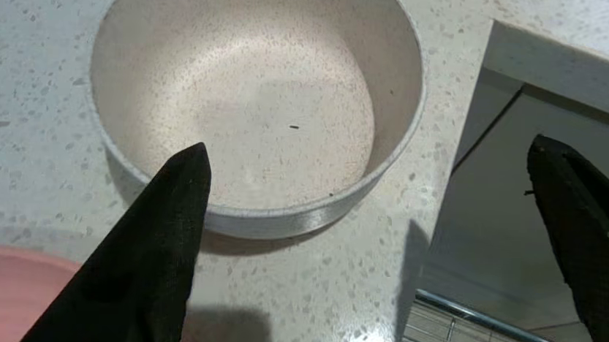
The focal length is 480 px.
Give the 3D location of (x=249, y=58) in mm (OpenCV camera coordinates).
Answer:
(-24, -50, 213)

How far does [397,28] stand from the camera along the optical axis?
0.179 metres

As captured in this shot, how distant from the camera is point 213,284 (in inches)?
6.98

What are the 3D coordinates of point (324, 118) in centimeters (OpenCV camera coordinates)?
(0.9, -2.3, 20.2)

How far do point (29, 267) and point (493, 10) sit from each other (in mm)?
220

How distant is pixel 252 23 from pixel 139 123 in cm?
6.8

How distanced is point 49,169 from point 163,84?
5.7 centimetres

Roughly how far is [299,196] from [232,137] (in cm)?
3.8

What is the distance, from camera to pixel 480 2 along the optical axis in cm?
22.0

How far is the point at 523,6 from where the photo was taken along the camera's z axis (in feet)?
0.720

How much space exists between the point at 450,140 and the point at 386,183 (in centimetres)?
3.4

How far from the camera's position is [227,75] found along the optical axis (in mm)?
211

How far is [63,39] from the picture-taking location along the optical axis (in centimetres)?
22.3

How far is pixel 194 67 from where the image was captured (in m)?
0.211

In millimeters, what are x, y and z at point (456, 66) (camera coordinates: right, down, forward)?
(68, -47, 208)

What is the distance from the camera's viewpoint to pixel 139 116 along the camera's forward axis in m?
0.190

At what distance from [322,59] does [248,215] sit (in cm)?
9.8

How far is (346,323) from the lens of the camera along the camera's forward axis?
17.0cm
